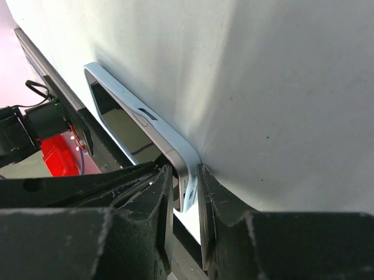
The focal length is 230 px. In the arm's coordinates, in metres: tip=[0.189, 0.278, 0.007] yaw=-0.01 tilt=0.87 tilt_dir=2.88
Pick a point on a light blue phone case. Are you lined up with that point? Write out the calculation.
Light blue phone case: pixel (180, 142)
Where the gripper would land, going straight down: (185, 161)
Error right in the image ≈ -0.009 m
Error up in the image ≈ 0.010 m
Image right, in the arm's axes = (cos(yaw), sin(yaw)) = (cos(-0.01), sin(-0.01)) = (1.000, -0.010)
Image up, in the arm's axes = (-sin(yaw), cos(yaw)) = (0.010, 1.000)
Move = error right × image right + error up × image up = -0.009 × (1.000, -0.010) + 0.010 × (0.010, 1.000) = (-0.009, 0.010) m
Goal = tip + move = (0.189, 0.278) + (-0.009, 0.010) = (0.180, 0.288) m
Length of the move = √((-0.009)² + 0.010²) = 0.013 m
Lined up (within 0.02 m)? 0.013 < 0.02, so yes
